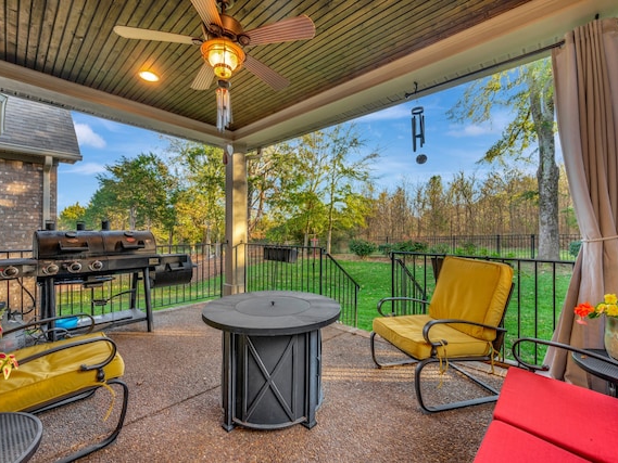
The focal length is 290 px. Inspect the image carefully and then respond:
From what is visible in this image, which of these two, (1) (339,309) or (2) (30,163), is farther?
(2) (30,163)

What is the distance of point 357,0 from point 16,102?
7.82 metres

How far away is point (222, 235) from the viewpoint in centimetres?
1001

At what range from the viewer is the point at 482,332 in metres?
2.13

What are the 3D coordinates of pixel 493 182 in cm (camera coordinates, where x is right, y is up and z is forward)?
(426, 113, 681)

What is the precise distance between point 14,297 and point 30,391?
6.18 metres

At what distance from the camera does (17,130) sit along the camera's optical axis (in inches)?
221

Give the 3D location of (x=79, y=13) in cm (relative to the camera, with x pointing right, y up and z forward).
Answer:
(-176, 168, 217)

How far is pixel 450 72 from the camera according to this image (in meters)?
2.79

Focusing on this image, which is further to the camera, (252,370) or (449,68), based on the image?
(449,68)

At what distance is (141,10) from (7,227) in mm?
6005

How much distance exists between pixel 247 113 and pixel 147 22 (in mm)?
1882

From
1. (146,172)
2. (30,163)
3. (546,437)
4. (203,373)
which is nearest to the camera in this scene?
(546,437)

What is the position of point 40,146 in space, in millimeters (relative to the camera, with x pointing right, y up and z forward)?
(-5404, 1708, 5658)

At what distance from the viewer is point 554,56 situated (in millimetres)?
2200

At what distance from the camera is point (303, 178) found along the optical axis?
30.6 feet

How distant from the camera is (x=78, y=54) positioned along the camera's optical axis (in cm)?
267

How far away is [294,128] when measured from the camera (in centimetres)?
435

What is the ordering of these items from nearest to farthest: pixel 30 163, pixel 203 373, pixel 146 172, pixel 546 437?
pixel 546 437 → pixel 203 373 → pixel 30 163 → pixel 146 172

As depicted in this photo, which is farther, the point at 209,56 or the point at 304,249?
the point at 304,249

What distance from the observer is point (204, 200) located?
30.9 ft

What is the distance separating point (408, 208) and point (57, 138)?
8.71m

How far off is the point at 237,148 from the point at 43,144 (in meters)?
4.23
